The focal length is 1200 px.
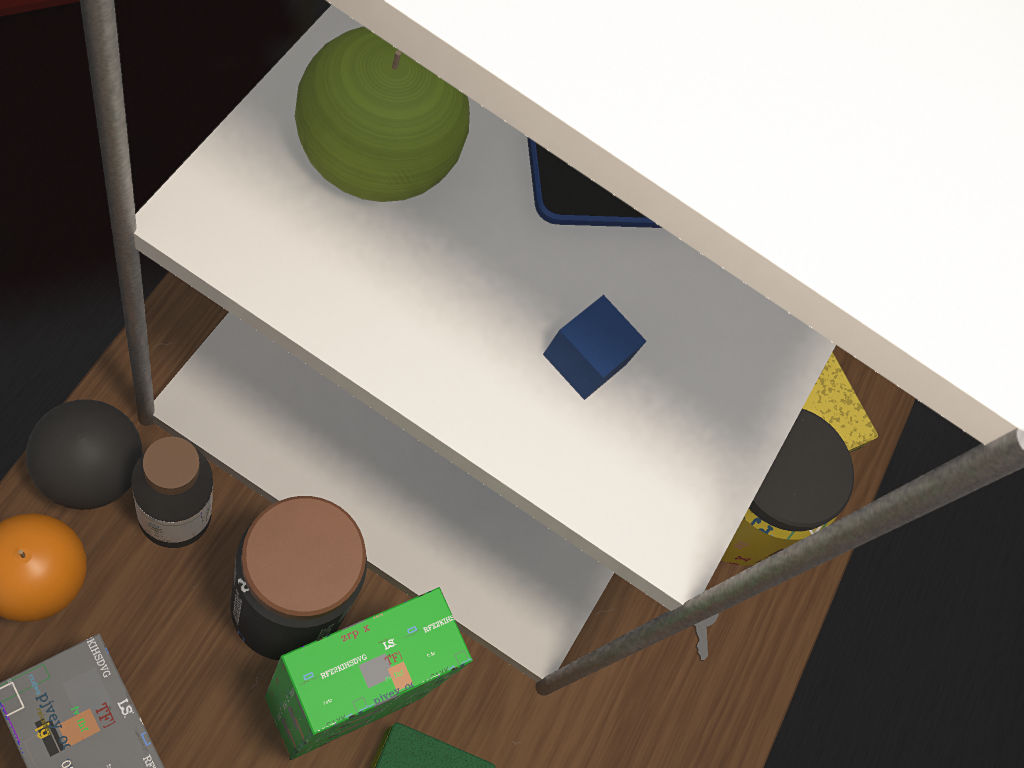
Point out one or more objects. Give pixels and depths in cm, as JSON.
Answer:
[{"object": "box", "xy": [364, 672], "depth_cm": 59.1}, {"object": "bottle", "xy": [173, 492], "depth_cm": 66.7}]

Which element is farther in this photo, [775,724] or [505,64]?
[775,724]

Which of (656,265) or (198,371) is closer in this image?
(656,265)

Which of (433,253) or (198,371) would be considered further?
(198,371)

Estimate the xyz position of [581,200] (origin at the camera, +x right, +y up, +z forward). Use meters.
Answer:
(0.034, 0.091, 0.597)

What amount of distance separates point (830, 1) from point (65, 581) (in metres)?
0.530

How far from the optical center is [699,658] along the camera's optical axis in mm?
808

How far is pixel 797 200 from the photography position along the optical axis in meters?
0.330

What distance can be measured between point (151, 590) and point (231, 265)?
0.280 metres

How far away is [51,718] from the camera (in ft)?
2.071

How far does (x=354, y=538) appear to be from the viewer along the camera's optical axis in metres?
0.637

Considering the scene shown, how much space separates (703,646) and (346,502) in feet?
0.847

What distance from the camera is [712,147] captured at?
0.329 m

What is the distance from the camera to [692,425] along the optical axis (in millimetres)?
576

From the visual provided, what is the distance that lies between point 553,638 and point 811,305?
48.8 cm

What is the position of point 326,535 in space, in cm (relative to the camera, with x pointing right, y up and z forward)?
(-9.8, -8.0, 63.5)

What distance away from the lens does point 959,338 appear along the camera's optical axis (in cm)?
32.6

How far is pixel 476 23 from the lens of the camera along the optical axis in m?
0.326
